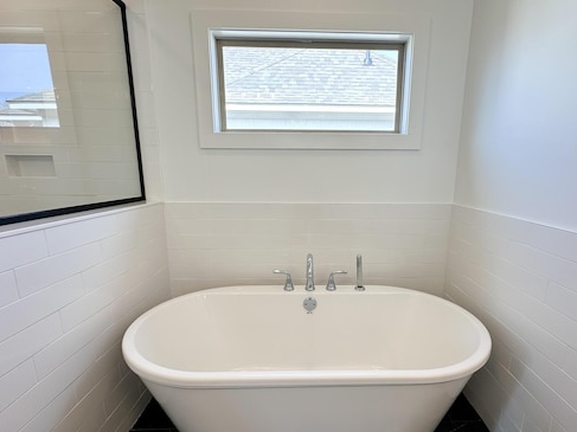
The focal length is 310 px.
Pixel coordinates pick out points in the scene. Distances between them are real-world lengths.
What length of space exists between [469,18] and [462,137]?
62 cm

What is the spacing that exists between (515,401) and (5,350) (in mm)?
1860

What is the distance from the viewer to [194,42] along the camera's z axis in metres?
1.77

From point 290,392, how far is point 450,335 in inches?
34.9

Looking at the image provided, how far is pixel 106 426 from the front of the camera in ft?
4.51

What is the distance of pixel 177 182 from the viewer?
1903 millimetres

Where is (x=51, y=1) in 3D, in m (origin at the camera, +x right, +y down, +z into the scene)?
(-1.08, -0.98, 1.64)

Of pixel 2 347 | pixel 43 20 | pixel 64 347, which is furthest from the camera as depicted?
pixel 43 20

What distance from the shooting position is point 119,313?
1482 millimetres

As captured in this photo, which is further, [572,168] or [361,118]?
[361,118]

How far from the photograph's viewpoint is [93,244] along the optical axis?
1340 millimetres

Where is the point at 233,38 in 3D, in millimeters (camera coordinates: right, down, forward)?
(-289, -994, 1872)

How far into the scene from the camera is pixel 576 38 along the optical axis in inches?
39.0

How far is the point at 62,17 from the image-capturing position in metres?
1.68

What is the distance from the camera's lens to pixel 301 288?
69.0 inches

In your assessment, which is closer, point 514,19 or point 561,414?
point 561,414

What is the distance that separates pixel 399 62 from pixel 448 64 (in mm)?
278

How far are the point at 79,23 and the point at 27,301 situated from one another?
1378 millimetres

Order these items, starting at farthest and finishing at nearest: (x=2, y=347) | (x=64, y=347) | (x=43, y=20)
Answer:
(x=43, y=20) > (x=64, y=347) > (x=2, y=347)

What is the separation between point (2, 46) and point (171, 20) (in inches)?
30.0

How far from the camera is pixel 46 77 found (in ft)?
5.54

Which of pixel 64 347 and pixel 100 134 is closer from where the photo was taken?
pixel 64 347

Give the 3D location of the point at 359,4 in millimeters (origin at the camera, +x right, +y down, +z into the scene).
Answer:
(390, -1110, 1688)
